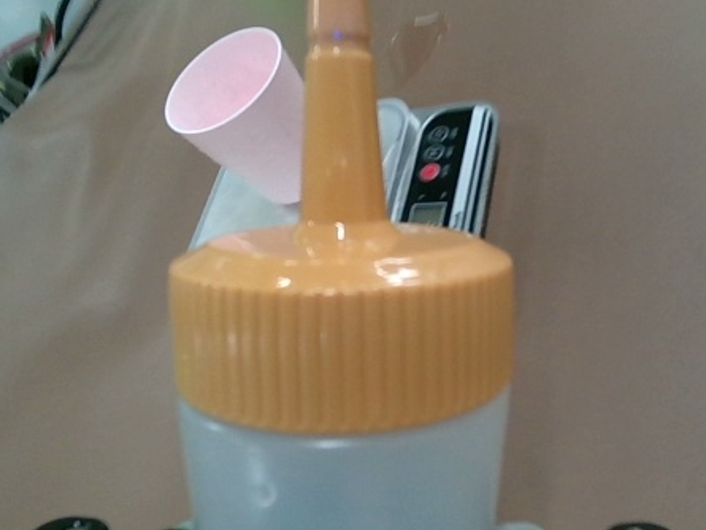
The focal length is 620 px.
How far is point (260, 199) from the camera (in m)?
0.402
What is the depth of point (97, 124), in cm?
61.7
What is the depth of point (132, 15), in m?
0.706
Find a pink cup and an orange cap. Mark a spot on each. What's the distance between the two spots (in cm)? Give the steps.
Pink cup: at (227, 89), depth: about 35.9 cm
Orange cap: at (343, 321), depth: about 6.6 cm
Difference in the image plane: about 15.0 cm
Depth difference = 35.9 - 6.6 = 29.3 cm
Total distance = sqrt(difference in the image plane^2 + depth difference^2) = sqrt(15.0^2 + 29.3^2) = 32.9 cm
